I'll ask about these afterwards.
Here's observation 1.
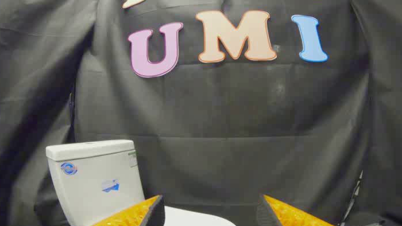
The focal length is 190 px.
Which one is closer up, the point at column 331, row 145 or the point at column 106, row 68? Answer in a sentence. Comparing the point at column 331, row 145 and the point at column 106, row 68, the smaller distance from the camera belongs to the point at column 331, row 145.
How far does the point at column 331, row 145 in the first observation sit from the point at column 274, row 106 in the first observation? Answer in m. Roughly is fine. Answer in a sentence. In the real scene, the point at column 274, row 106 in the first observation and the point at column 331, row 145 in the first observation are separated by 0.36 meters, point to point.
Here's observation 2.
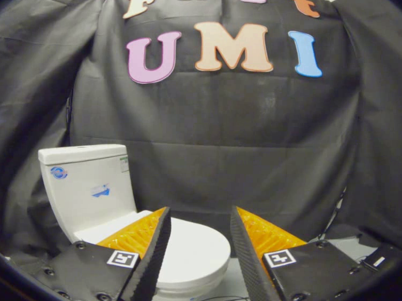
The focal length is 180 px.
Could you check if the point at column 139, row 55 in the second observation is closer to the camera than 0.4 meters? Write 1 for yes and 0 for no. 0
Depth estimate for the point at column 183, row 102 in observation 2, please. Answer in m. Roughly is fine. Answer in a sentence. Relative to the camera, the point at column 183, row 102 in observation 2 sits at a depth of 0.74 meters.
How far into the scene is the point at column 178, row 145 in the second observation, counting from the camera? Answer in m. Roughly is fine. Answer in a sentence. The point at column 178, row 145 in the second observation has a depth from the camera of 0.79 meters.
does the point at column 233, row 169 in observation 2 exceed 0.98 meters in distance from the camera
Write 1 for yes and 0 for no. 0
